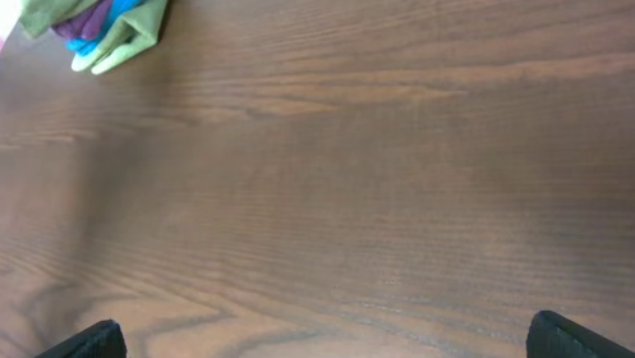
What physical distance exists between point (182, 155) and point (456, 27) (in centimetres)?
28.6

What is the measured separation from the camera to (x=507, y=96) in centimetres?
28.3

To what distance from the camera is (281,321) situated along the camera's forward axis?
29.8cm

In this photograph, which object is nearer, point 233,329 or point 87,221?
point 233,329

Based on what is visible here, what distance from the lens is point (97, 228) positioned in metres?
0.46

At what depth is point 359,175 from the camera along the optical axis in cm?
31.6

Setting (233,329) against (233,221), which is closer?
(233,329)

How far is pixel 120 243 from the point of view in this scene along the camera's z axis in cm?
42.5

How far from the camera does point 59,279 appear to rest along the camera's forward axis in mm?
453

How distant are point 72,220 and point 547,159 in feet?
1.63

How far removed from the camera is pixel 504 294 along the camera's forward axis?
235mm

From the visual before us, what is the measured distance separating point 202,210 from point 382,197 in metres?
0.18

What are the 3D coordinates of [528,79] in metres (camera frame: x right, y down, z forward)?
(0.142, -0.066, 0.280)

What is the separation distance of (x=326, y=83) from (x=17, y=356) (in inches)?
17.31

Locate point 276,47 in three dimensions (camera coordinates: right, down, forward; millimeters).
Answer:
(-41, -132, 425)

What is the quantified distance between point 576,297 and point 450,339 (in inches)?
2.82

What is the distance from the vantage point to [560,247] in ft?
0.76

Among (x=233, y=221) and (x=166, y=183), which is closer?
(x=233, y=221)

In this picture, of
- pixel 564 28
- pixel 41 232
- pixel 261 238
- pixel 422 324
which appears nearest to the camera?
pixel 422 324

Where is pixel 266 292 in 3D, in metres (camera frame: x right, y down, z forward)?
(-0.039, 0.087, 0.315)

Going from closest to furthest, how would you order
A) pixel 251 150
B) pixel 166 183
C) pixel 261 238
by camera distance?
pixel 261 238 → pixel 251 150 → pixel 166 183

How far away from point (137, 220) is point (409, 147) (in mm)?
289

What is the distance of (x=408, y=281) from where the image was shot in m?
0.27
